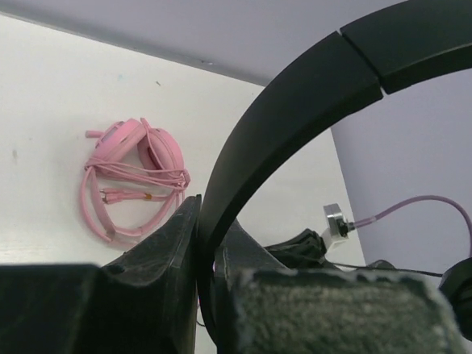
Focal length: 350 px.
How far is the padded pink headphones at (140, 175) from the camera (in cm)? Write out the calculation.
True span ~ 17.9 cm
Opposite edges: (80, 194), (183, 162)
Span in the image = sqrt((183 - 80)**2 + (194 - 162)**2) = 108 px
Distance = focal length * true span / span in the image = 350 * 17.9 / 108 = 58.0 cm
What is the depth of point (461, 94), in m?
0.835
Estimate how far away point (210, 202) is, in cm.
9.6
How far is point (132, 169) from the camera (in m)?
0.581
